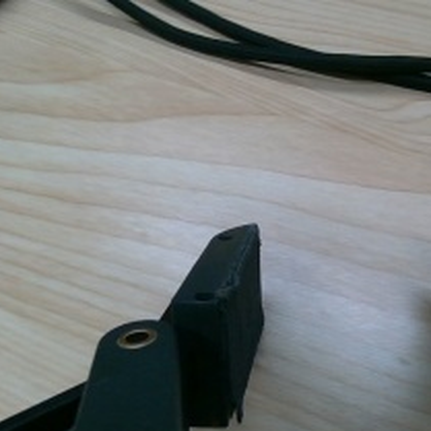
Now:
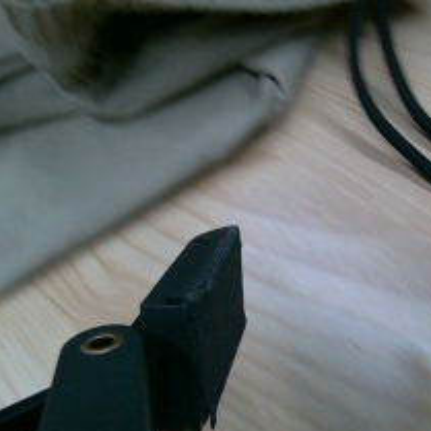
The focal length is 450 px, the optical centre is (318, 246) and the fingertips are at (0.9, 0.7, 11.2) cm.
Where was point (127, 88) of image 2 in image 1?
out of view
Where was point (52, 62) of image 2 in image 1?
out of view
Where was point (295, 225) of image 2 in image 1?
[14, 82]
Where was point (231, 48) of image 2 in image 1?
out of view
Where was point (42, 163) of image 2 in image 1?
out of view
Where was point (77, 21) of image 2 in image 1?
out of view
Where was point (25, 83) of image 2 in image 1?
out of view
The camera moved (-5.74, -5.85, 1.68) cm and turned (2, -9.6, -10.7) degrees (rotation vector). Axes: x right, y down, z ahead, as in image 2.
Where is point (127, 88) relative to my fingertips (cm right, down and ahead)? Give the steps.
In image 1: out of view, so can't triangulate
Depth ≈ 17.4 cm
Right of the camera = (x − centre x) × depth / focal length = (127 − 318) × 17.4 / 450 = -7.4 cm
Down from the camera = (y − centre y) × depth / focal length = (88 − 246) × 17.4 / 450 = -6.1 cm
Offset = (right, down, depth) − fingertips = (-7.4, -6.1, 17.4) − (0.9, 0.7, 11.2) = (-8.3, -6.8, 6.2) cm
Would the fingertips close on that exact spot? no
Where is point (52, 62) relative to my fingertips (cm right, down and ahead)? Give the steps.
In image 1: out of view, so can't triangulate
Depth ≈ 16.1 cm
Right of the camera = (x − centre x) × depth / focal length = (52 − 318) × 16.1 / 450 = -9.5 cm
Down from the camera = (y − centre y) × depth / focal length = (62 − 246) × 16.1 / 450 = -6.6 cm
Offset = (right, down, depth) − fingertips = (-9.5, -6.6, 16.1) − (0.9, 0.7, 11.2) = (-10.4, -7.3, 4.9) cm
Would the fingertips close on that exact spot? no
